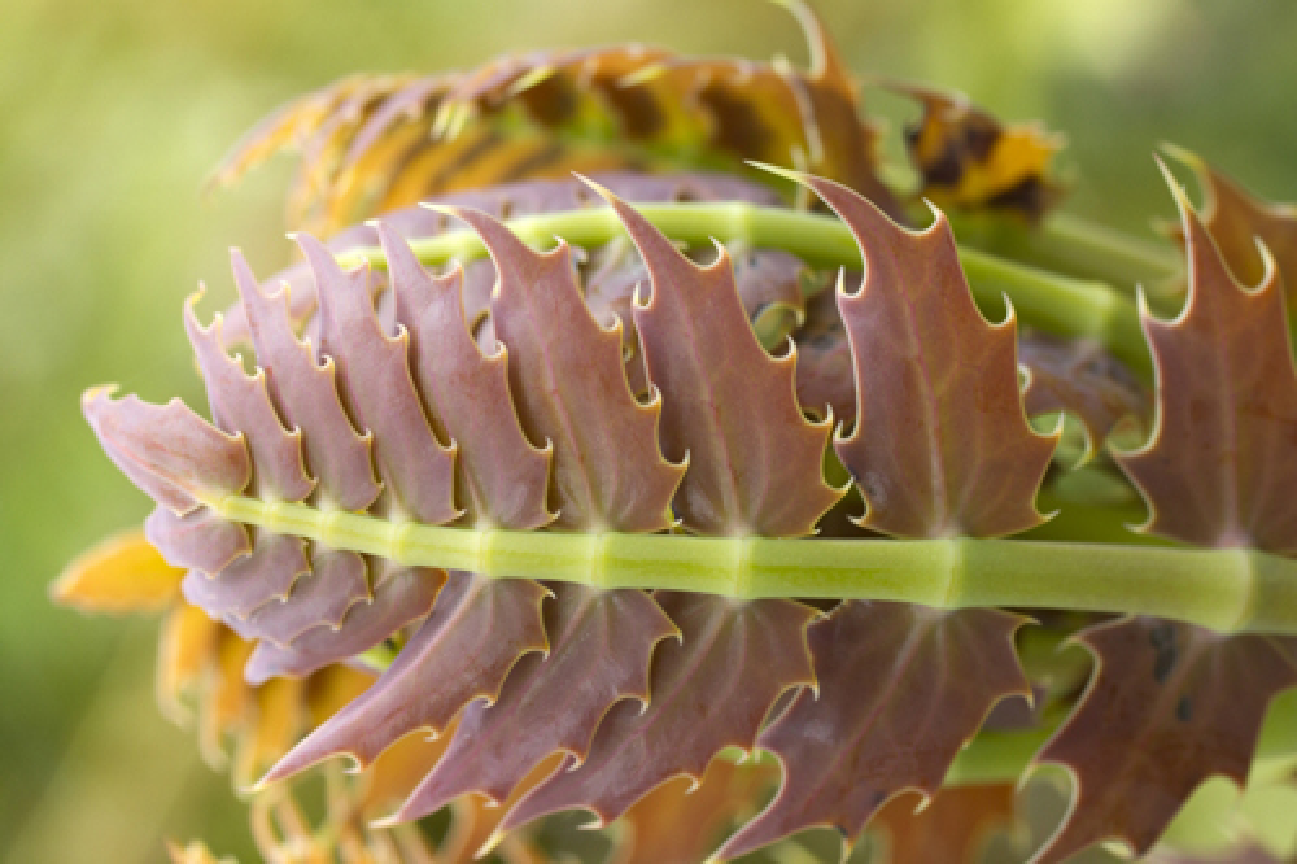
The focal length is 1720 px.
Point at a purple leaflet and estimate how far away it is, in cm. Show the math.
Location: (932, 387)
Opposite edges: (859, 195), (976, 535)
Size in the image = √((976 - 859)² + (535 - 195)²) = 360 px
True size ≈ 3.8 cm
Distance from the camera = focal length · true size / size in the image = 1720 · 3.8 / 360 = 18.2 cm
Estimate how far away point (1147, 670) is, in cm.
19.5
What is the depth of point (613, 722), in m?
0.188
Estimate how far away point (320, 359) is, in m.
0.188
